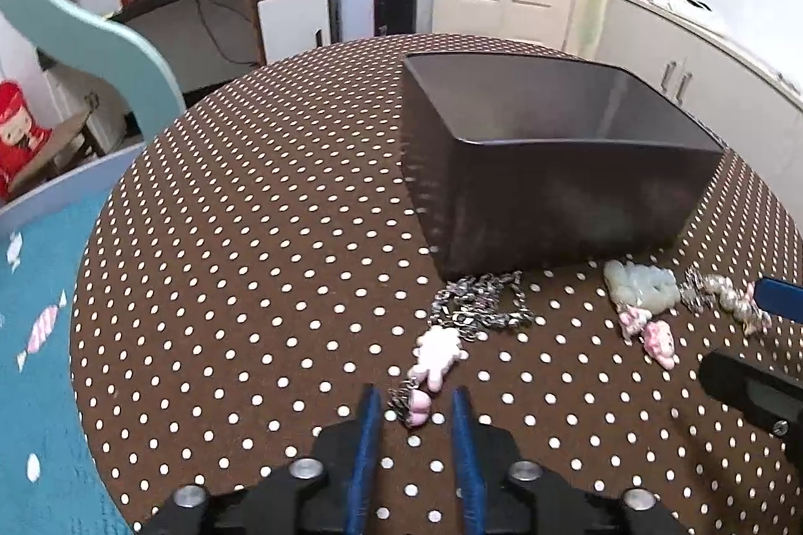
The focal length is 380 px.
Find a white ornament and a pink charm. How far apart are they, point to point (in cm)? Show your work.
White ornament: pixel (439, 345), depth ≈ 13.7 cm
Pink charm: pixel (658, 339), depth ≈ 14.1 cm
Difference across the image ≈ 9.6 cm
Depth difference = 14.1 - 13.7 = 0.4 cm
Straight-line distance = sqrt(difference across the image^2 + depth difference^2) = sqrt(9.6^2 + 0.4^2) = 9.6 cm
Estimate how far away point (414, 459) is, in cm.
12.0
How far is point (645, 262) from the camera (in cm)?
17.6
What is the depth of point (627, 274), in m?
0.160
